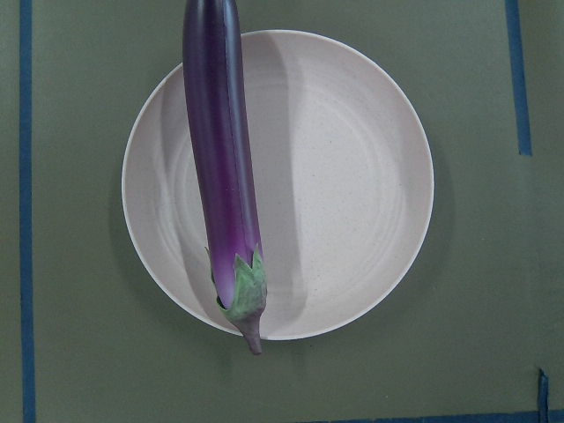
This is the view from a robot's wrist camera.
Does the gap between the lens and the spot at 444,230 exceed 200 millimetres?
yes
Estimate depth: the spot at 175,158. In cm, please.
approximately 32.3 centimetres
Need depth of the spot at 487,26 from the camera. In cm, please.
approximately 33.5 centimetres
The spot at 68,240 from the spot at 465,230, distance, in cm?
approximately 31.7 centimetres
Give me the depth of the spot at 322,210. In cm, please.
approximately 32.3 centimetres
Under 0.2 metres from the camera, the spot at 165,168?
no
